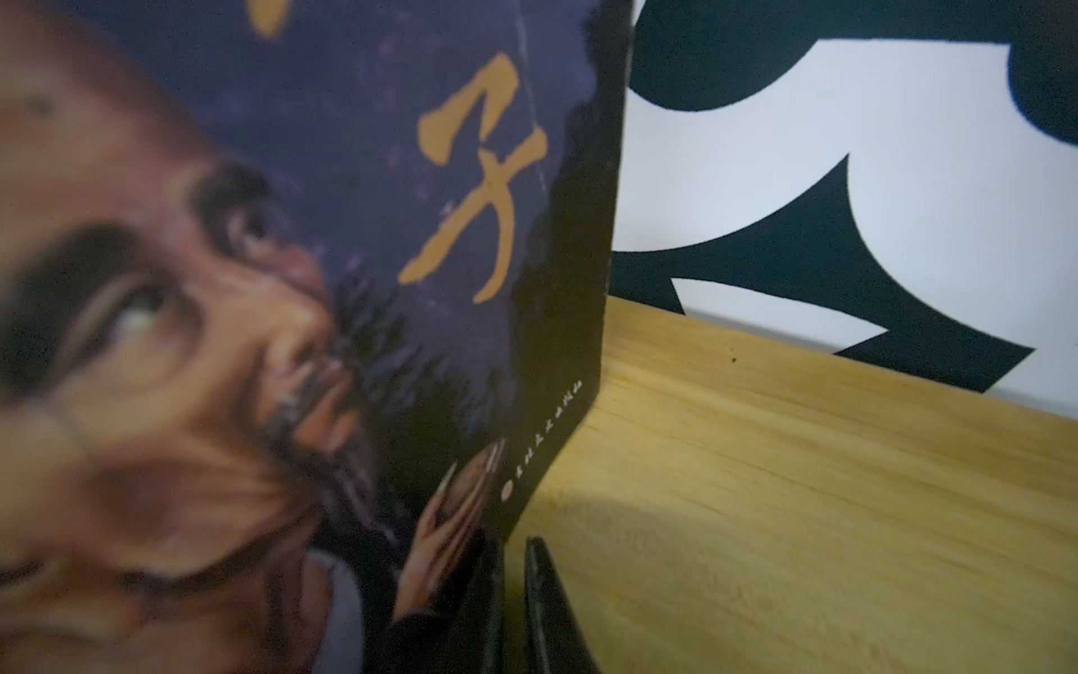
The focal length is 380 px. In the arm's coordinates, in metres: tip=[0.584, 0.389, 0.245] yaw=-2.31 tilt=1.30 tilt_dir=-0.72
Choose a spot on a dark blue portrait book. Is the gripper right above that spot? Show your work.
Dark blue portrait book: at (292, 232)
Going straight down, the gripper lands at: (512, 571)
Offset right in the image ≈ -0.019 m
Offset up in the image ≈ 0.004 m
Image right, in the arm's axes = (cos(yaw), sin(yaw)) = (cos(-2.31), sin(-2.31)) = (-0.674, -0.739)
Image up, in the arm's axes = (-sin(yaw), cos(yaw)) = (0.739, -0.674)
Move = offset right · image right + offset up · image up = -0.019 · (-0.674, -0.739) + 0.004 · (0.739, -0.674) = (0.016, 0.011) m
New position = tip + move = (0.584, 0.389) + (0.016, 0.011) = (0.600, 0.400) m
Distance to move = √(0.016² + 0.011²) = 0.019 m
Lined up (within 0.02 m)? 0.019 < 0.02, so yes
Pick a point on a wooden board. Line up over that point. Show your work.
Wooden board: at (786, 495)
Going straight down, the gripper lands at: (512, 571)
Offset right in the image ≈ 0.082 m
Offset up in the image ≈ 0.017 m
Image right, in the arm's axes = (cos(yaw), sin(yaw)) = (cos(-2.31), sin(-2.31)) = (-0.674, -0.739)
Image up, in the arm's axes = (-sin(yaw), cos(yaw)) = (0.739, -0.674)
Move = offset right · image right + offset up · image up = 0.082 · (-0.674, -0.739) + 0.017 · (0.739, -0.674) = (-0.043, -0.072) m
New position = tip + move = (0.584, 0.389) + (-0.043, -0.072) = (0.541, 0.317) m
Distance to move = √((-0.043)² + (-0.072)²) = 0.084 m
Lined up before the move (within 0.02 m)? 0.084 ≥ 0.02, so no
